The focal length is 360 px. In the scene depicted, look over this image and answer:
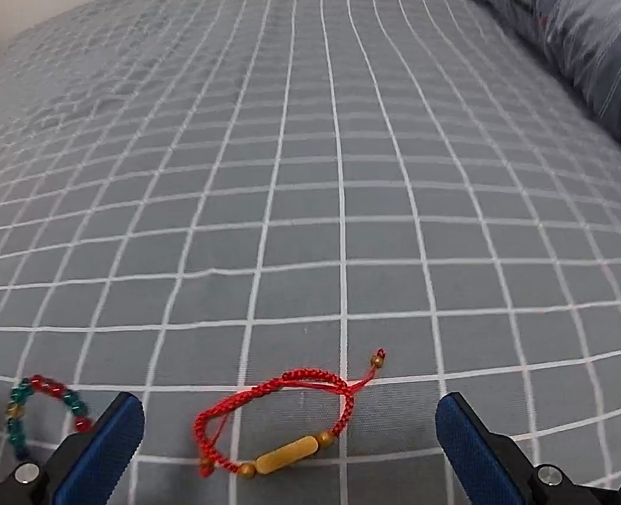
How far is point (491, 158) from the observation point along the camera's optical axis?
0.285 meters

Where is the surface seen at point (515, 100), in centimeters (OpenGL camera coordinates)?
(25.6, 19.8, -37.5)

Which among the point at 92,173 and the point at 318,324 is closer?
the point at 318,324

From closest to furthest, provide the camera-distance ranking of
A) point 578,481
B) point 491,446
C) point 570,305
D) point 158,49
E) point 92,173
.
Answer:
point 491,446 → point 578,481 → point 570,305 → point 92,173 → point 158,49

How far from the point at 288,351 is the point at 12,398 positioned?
0.171 m

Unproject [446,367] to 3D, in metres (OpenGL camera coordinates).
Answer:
(0.069, -0.056, -0.166)

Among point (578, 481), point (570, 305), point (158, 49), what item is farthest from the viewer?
point (158, 49)

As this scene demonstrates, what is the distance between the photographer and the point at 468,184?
260 mm

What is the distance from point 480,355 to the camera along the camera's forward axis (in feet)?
0.556

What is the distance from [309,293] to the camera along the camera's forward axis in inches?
7.76

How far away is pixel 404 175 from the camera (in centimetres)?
26.6

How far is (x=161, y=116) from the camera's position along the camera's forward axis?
1.140 feet

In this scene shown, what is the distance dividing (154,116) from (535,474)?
0.413 m

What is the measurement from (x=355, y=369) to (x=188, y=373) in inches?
3.28

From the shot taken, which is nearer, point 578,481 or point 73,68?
point 578,481

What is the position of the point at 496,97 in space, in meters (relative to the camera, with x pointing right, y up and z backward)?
(0.227, 0.195, -0.374)

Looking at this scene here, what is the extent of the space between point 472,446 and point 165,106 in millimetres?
409

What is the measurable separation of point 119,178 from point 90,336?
15.4 centimetres

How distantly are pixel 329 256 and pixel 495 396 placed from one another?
0.122m

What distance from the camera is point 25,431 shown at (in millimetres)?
139

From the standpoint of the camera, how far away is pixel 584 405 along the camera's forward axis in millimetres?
143

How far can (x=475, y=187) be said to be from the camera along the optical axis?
0.257m

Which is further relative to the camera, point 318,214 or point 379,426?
point 318,214
